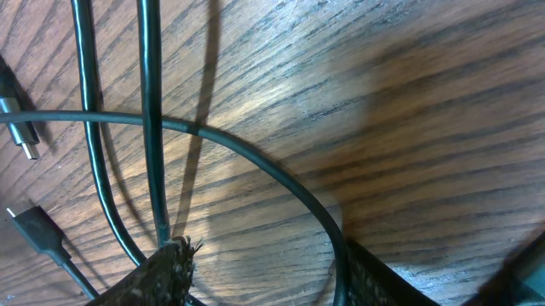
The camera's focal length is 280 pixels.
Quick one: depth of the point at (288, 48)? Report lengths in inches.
around 3.2 in

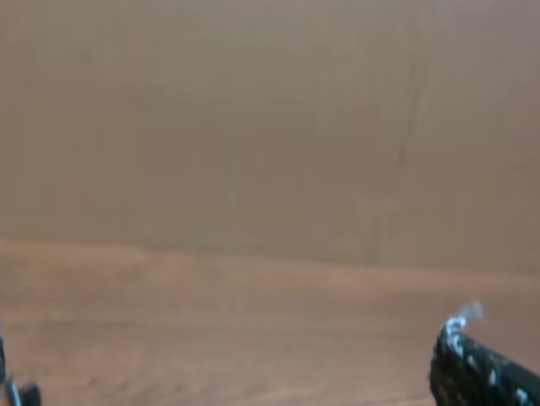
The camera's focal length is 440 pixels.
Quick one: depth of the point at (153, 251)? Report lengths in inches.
around 26.3 in

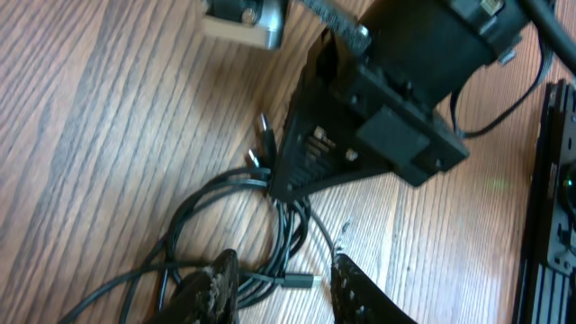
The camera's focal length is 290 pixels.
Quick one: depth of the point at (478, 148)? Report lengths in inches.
around 13.4 in

